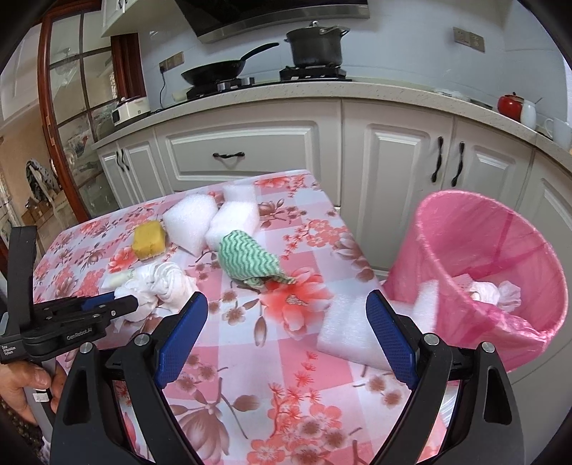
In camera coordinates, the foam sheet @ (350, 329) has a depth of 15.7 centimeters.
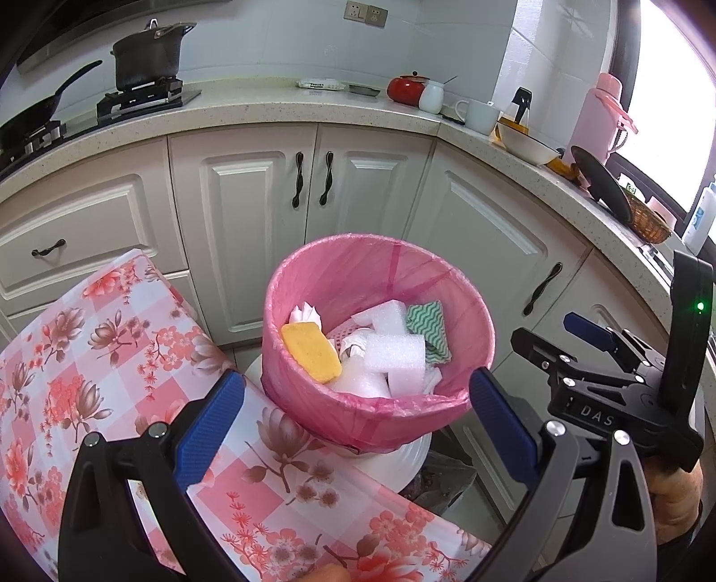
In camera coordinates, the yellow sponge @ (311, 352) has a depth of 26.4 centimeters.
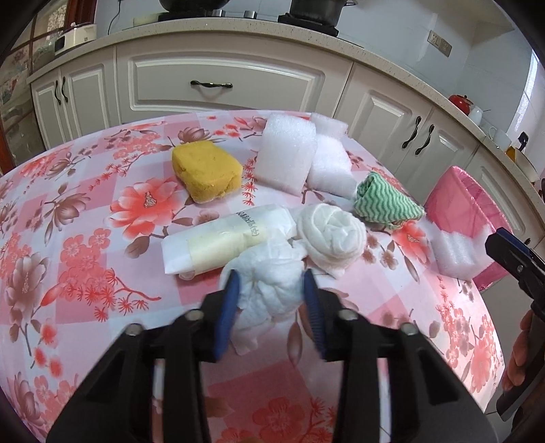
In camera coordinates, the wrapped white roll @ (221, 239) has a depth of 12.9 centimeters.
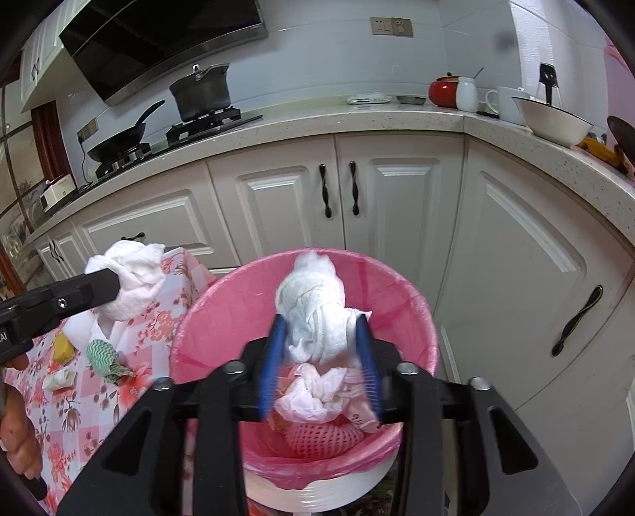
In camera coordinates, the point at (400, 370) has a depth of 7.6 centimeters.
